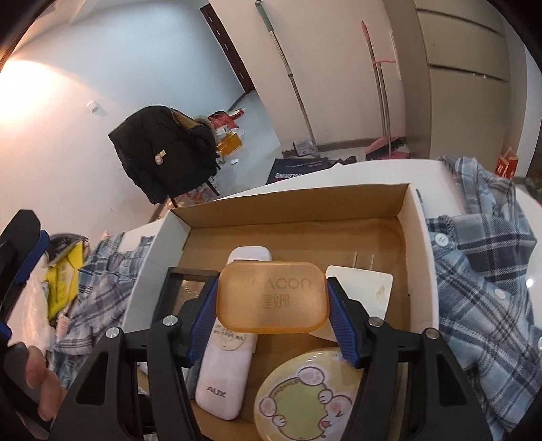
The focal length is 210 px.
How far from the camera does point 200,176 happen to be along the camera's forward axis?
1.285 m

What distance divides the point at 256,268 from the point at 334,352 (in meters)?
0.061

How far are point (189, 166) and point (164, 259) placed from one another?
113.7 cm

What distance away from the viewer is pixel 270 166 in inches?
63.74

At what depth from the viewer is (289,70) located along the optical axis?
989 mm

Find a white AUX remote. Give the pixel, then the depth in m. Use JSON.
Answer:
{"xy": [225, 370], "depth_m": 0.123}

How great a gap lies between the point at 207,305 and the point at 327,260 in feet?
0.329

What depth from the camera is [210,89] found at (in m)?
2.609

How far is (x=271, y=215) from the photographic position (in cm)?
18.6

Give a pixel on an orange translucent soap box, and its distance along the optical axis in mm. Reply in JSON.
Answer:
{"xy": [273, 300], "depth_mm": 103}

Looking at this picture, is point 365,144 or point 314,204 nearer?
point 314,204

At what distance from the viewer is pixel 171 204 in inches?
72.20

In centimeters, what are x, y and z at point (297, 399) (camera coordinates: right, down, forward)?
(1.3, 8.2, 7.3)

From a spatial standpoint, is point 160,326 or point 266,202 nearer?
point 160,326

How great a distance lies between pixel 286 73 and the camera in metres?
1.026

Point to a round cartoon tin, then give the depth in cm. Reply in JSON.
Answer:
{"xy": [307, 394], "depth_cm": 7.3}

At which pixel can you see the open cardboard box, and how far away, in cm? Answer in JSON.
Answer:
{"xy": [288, 200], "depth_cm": 16.6}

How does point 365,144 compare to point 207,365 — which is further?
point 365,144

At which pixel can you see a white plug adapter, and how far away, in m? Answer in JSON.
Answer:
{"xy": [361, 288], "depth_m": 0.116}

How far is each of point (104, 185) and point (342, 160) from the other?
1873 millimetres

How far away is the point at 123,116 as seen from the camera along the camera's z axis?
1.412 meters

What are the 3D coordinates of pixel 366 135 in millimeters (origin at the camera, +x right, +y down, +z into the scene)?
(671, -638, 1244)
